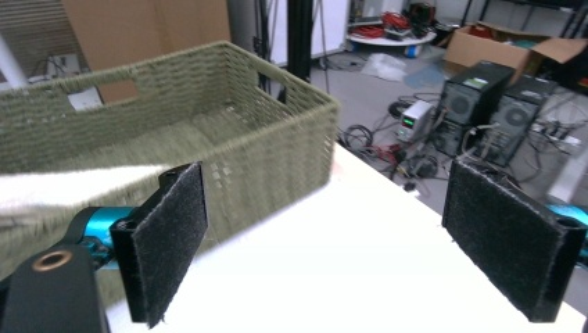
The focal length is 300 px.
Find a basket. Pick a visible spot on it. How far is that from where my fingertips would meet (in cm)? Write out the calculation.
Where the fingertips would meet: at (317, 183), depth ≈ 11.2 cm
Basket: at (201, 115), depth ≈ 51.2 cm
Ahead = object depth − fingertip depth = 51.2 − 11.2 = 40.0 cm
Right of the fingertips ≈ -16.5 cm
Down from the fingertips ≈ -9.2 cm
Straight-line distance = √(ahead² + right² + down²) = √(40.0² + (-16.5)² + (-9.2)²) = 44.2 cm
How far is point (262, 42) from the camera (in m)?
1.214
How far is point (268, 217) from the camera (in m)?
0.351
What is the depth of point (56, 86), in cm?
36.6
